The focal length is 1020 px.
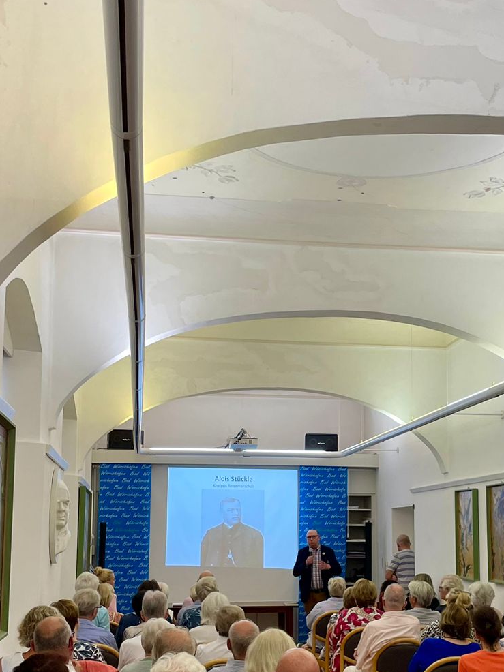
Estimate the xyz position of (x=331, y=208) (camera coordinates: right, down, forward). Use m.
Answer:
(0.62, -0.98, 7.98)

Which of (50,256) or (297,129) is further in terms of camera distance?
(50,256)

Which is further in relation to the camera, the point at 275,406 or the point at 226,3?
the point at 275,406

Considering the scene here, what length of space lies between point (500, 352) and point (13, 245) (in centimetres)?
541

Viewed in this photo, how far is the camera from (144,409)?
11.8m

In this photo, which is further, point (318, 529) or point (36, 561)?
point (318, 529)

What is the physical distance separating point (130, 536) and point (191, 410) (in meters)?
2.34

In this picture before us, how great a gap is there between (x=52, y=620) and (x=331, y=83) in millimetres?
2738

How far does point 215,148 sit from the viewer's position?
447 centimetres

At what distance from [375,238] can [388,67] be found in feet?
12.5

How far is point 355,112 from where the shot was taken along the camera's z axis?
175 inches

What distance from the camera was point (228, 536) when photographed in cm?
1699

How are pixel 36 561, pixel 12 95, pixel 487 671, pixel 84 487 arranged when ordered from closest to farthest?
pixel 12 95 < pixel 487 671 < pixel 36 561 < pixel 84 487

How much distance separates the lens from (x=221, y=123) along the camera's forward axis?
4382mm

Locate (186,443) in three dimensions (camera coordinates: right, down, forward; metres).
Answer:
(-1.09, 1.80, 16.98)

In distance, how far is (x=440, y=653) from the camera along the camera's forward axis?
20.5 ft

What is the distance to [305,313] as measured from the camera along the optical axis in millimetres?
8626

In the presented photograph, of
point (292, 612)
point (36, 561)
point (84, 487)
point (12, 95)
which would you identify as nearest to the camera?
point (12, 95)

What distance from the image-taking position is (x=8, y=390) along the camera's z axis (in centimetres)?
750

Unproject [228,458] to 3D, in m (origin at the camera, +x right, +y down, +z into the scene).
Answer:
(-0.39, 2.04, 16.86)

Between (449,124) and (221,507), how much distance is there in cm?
1315

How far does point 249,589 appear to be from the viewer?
16.7 m

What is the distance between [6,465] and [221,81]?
2.42 metres
